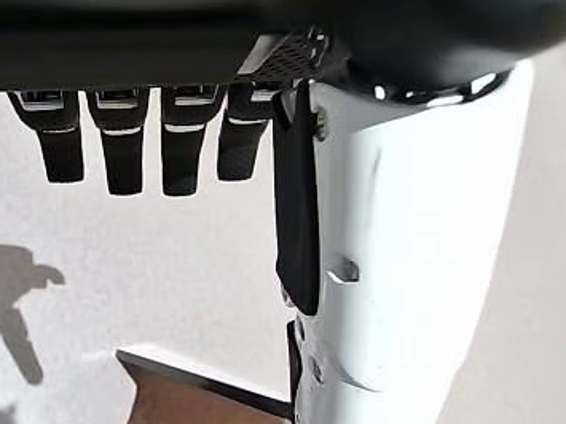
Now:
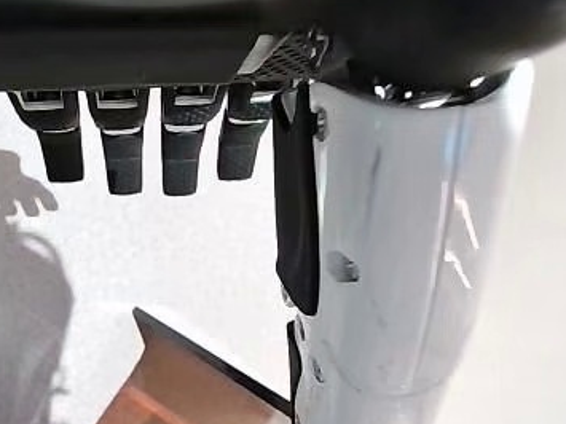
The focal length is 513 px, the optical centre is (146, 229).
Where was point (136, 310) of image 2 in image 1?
[119, 352]
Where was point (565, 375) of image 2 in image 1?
out of view
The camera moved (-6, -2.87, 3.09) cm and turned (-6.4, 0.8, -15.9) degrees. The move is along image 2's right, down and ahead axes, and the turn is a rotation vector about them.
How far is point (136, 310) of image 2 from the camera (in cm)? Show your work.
Same point in image 1: (119, 352)
Lens distortion: small
Corrected for the turn = (119, 352) rotated by (6.4, -0.8, 15.9) degrees = (88, 281)
Parallax in x = 88 - 136 = -48 px
Pixels from centre = 88 - 146 = -58 px
Depth = (focal length * move right - pixels from centre * move ahead) / parallax = (513 * (-6) - (-58) * 3.09) / (-48) = (-3078 - (-179.22)) / (-48) = -2898.78 / (-48) = 60.4 cm
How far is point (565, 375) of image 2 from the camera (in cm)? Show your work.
Same point in image 1: out of view, so can't triangulate
Estimated depth ≈ 104.6 cm
